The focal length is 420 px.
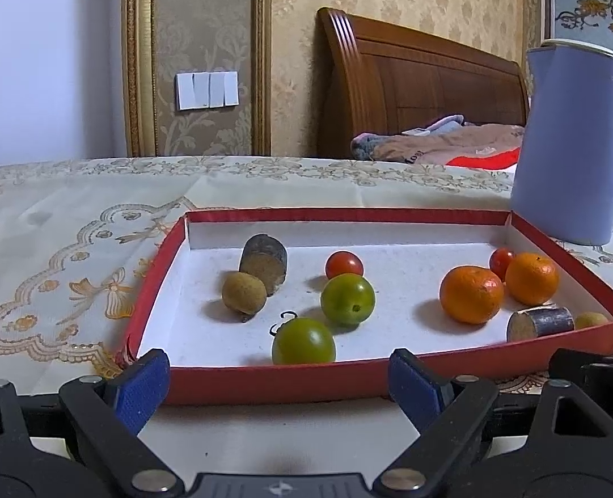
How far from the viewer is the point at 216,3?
3.029 ft

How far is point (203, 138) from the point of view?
1.03 meters

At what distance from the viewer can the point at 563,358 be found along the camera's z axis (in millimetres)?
153

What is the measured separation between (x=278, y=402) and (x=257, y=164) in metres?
0.49

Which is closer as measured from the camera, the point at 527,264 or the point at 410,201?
the point at 527,264

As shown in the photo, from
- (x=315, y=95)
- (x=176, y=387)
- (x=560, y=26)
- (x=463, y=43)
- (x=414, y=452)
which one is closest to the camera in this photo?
(x=414, y=452)

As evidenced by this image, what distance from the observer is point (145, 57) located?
83.7cm

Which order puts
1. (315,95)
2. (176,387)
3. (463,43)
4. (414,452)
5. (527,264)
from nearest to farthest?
(414,452)
(176,387)
(527,264)
(315,95)
(463,43)

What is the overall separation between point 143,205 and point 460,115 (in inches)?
61.71

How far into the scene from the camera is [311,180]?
57.6cm

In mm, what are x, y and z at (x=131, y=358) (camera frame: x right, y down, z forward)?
(-85, 54, 191)

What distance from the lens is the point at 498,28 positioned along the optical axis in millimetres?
2110

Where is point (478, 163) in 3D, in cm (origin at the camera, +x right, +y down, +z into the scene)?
(52.0, -25.8, 119.1)

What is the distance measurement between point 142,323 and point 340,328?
124 millimetres

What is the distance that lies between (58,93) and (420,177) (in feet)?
2.63

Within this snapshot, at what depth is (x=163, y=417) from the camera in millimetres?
192

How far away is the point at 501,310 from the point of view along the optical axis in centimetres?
29.2

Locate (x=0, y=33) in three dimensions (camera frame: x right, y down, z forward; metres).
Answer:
(-0.656, -0.476, 0.656)

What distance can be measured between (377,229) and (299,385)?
0.702 ft

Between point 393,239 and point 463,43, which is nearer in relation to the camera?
point 393,239

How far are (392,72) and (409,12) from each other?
1.261 feet

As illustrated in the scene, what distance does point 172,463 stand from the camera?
16.7 cm

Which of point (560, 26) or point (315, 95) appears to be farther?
point (560, 26)
